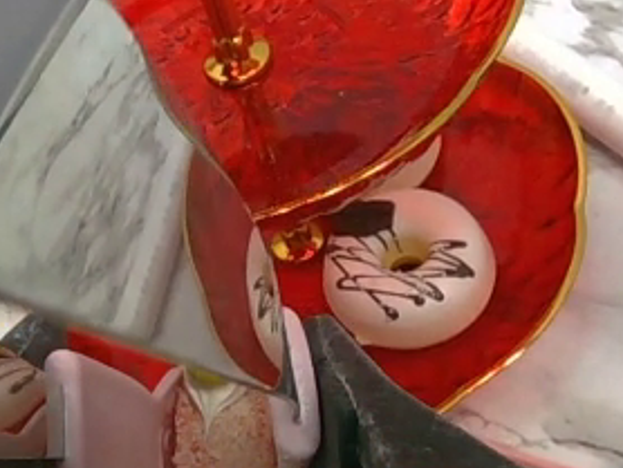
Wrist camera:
[request] Hey, which is nearer the camera, the spot at (272, 345) or the spot at (408, 296)?
Options: the spot at (272, 345) | the spot at (408, 296)
[reply] the spot at (272, 345)
[request] How far does the spot at (603, 260) lie from the point of view of this shot?
Options: 146 cm | 59 cm | 93 cm | 37 cm
[reply] 37 cm
[request] Which of these two is further from the camera: the spot at (52, 113), the spot at (570, 115)?
Options: the spot at (52, 113) | the spot at (570, 115)
[reply] the spot at (570, 115)
[request] camera to the spot at (209, 283) distance pls
Options: 10 cm | 18 cm | 58 cm | 32 cm
[reply] 10 cm
[request] Along the viewing direction, how far away is the spot at (321, 43)?
Options: 30 cm | 248 cm | 123 cm | 61 cm
[reply] 30 cm
